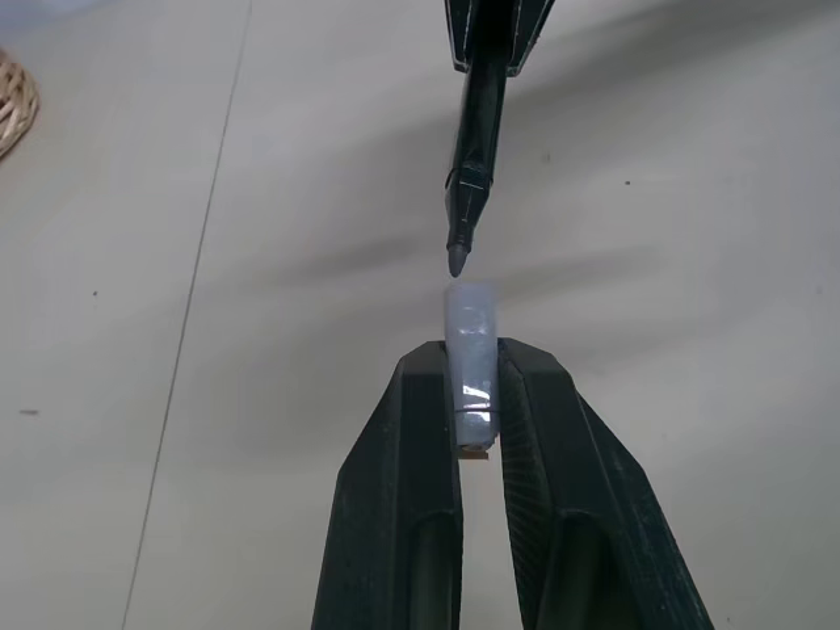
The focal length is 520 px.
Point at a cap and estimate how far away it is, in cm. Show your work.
Position in the image: (470, 357)
Edge pixels: (471, 282), (471, 452)
Span in the image = 452 - 282 = 170 px
Real span ~ 3.2 cm
Depth = focal length * real span / span in the image = 520 * 3.2 / 170 = 9.8 cm
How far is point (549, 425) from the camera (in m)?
0.070
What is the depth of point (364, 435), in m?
0.073
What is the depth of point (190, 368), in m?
0.264
